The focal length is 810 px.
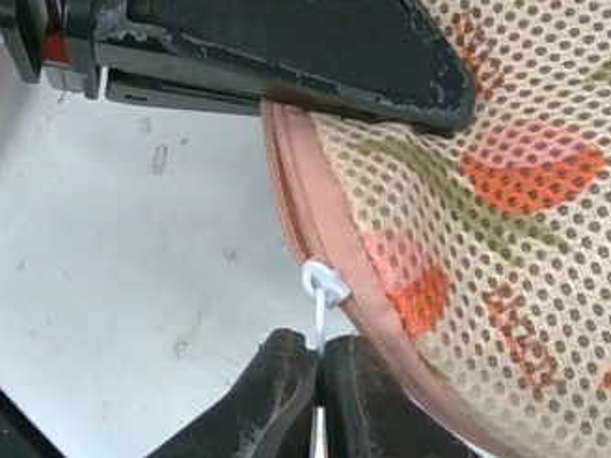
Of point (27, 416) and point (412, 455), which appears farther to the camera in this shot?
point (27, 416)

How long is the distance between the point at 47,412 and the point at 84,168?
0.311 ft

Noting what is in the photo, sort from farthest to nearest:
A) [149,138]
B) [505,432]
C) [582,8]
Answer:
[149,138] → [582,8] → [505,432]

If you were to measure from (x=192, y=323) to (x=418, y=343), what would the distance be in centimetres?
14.7

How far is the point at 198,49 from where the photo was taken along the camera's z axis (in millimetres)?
148

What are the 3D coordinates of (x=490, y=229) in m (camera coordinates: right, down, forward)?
(0.036, 0.000, 0.156)

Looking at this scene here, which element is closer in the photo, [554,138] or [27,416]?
[554,138]

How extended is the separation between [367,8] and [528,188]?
1.98 inches

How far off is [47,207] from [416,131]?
0.199m

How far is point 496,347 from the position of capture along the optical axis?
0.148 meters

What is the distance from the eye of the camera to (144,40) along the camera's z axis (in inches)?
5.70

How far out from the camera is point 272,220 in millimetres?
276

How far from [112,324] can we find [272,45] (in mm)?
165

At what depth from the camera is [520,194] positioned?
6.18 inches

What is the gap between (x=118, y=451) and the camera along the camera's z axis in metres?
0.282

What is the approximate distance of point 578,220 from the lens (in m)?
0.150

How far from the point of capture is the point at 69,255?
12.40 inches

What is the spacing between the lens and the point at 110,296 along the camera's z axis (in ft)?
0.985

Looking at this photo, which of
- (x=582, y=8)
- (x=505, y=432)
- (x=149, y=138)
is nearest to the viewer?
(x=505, y=432)

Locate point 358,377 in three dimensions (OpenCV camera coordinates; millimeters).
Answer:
(8, 21, 116)

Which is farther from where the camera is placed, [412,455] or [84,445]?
[84,445]

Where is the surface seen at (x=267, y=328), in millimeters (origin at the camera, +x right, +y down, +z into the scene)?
(-12, 33, 268)

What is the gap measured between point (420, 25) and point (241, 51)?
3.9 centimetres
